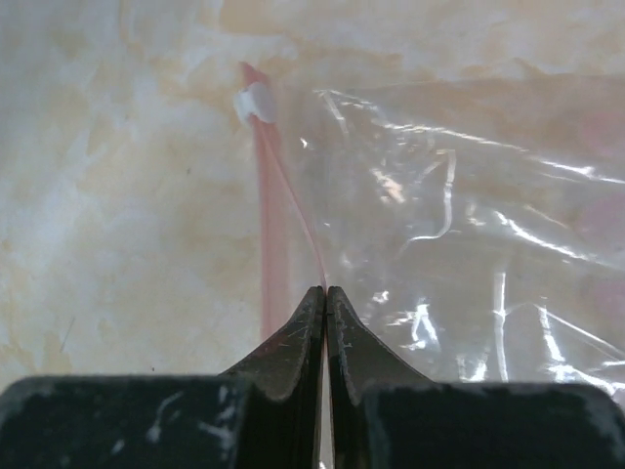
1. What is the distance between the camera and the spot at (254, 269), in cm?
20.5 centimeters
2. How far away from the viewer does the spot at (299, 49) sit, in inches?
8.2 inches
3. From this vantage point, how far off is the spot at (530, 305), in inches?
7.2 inches
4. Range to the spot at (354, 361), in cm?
8.4 centimeters
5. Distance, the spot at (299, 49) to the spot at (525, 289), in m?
0.157 meters
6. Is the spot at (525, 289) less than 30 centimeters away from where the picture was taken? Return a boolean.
true
